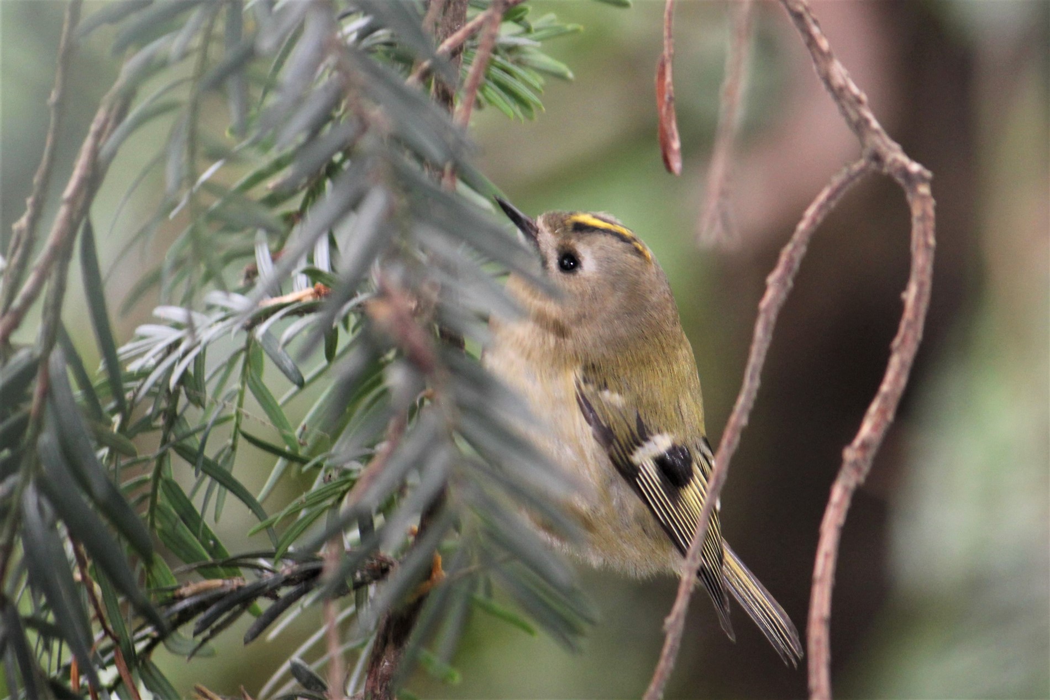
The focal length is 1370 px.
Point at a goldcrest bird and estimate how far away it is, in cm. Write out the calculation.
Position in the image: (621, 407)
Edges: (499, 199), (786, 662)
Apparent span = sqrt((786 - 499)^2 + (662 - 199)^2) = 545 px
Actual span: about 8.3 cm
Distance from the camera = focal length * actual span / apparent span = 1370 * 8.3 / 545 = 20.9 cm
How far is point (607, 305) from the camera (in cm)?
21.5
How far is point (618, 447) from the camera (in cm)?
20.5
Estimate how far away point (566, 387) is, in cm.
20.6
